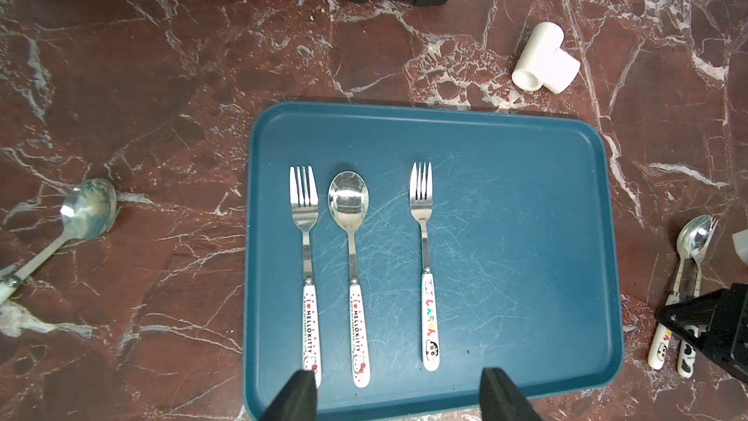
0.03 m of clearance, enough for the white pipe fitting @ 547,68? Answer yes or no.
no
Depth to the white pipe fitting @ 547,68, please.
345 mm
